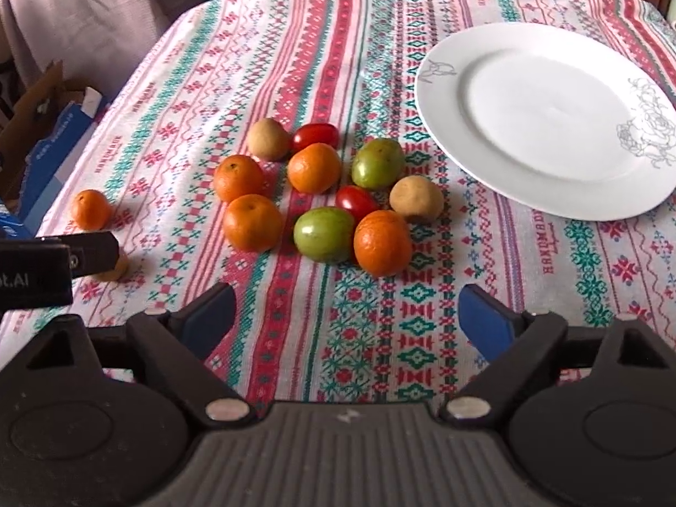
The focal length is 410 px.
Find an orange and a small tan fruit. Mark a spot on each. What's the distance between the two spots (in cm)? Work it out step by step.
Orange: at (253, 221), depth ≈ 21.2 cm
Small tan fruit: at (415, 196), depth ≈ 21.0 cm
Offset across the image ≈ 8.5 cm
Depth offset = 21.2 − 21.0 = 0.2 cm
Total distance = √(offset across the image² + depth offset²) = √(8.5² + 0.2²) = 8.5 cm
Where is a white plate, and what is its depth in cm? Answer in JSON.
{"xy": [540, 112], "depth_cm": 26.2}
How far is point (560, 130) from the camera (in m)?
0.249
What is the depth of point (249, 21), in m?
0.397
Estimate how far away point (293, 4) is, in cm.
39.3
